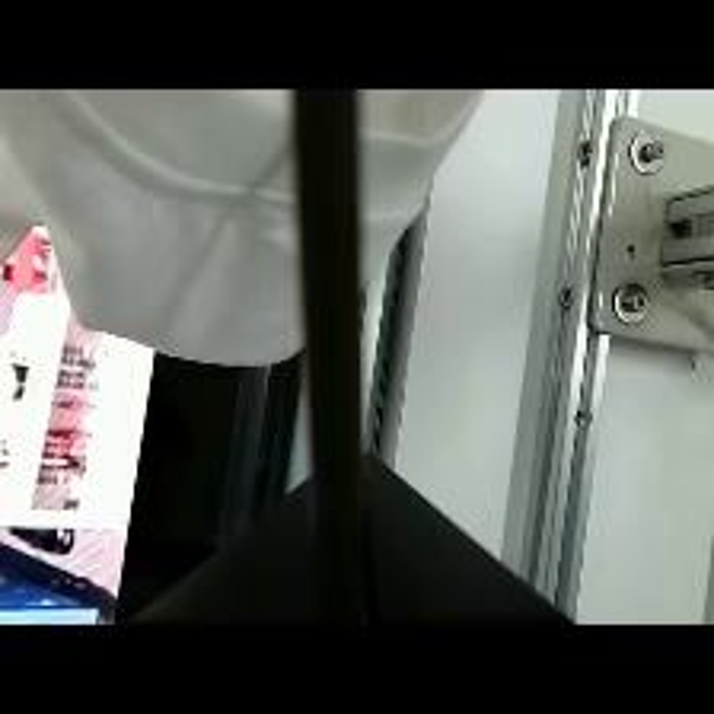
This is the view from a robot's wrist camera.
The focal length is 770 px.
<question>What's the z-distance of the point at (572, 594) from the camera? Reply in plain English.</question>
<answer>Looks like 344 mm.</answer>
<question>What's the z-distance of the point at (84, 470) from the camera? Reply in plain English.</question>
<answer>Looks like 280 mm.</answer>
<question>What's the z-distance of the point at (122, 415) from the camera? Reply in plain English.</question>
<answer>Looks like 285 mm.</answer>
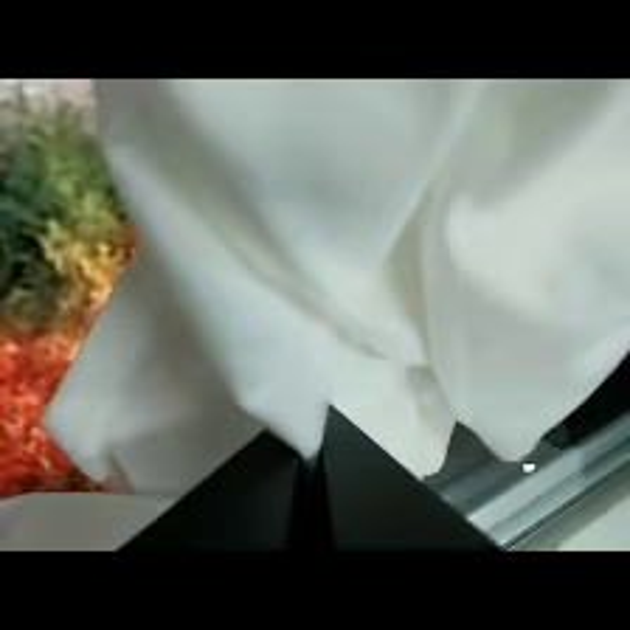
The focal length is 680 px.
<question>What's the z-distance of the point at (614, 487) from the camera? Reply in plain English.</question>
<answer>Looks like 334 mm.</answer>
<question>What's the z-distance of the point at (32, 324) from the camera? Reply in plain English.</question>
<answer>Looks like 157 mm.</answer>
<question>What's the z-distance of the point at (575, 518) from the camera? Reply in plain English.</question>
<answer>Looks like 327 mm.</answer>
